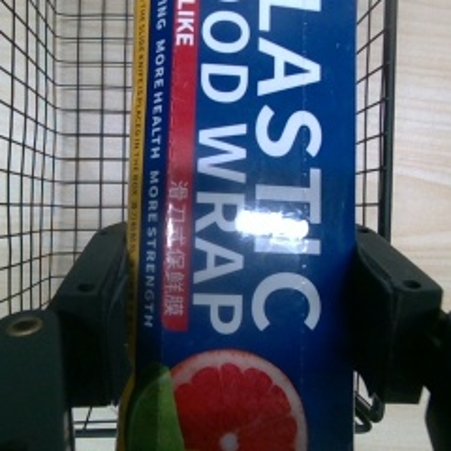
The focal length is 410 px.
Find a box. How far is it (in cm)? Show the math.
Position in the image: (243, 188)
Edge pixels: (130, 224), (354, 226)
Apparent size = sqrt((354 - 130)**2 + (226 - 224)**2) = 224 px
Real size ~ 4.5 cm
Distance = focal length * real size / apparent size = 410 * 4.5 / 224 = 8.2 cm
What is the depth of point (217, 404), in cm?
7.7
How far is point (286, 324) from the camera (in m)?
0.080
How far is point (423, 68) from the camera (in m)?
0.231
